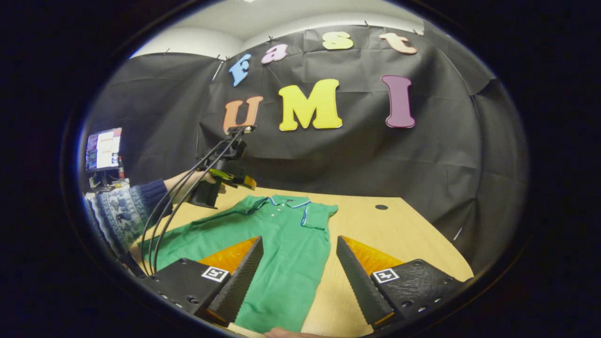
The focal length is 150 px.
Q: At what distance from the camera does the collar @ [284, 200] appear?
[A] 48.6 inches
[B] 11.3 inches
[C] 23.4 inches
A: C
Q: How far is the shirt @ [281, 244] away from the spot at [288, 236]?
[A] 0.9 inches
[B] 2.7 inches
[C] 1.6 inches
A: C
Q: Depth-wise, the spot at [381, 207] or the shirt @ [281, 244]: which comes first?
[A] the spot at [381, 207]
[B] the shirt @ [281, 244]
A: B
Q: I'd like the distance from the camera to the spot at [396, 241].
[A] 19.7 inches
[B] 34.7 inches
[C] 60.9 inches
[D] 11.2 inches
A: D
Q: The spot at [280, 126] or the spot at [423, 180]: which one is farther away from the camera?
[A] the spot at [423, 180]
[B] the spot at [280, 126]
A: B
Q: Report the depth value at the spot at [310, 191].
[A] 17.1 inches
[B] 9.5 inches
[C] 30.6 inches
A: C
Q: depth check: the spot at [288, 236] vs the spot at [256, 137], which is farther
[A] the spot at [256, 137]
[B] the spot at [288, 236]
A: A
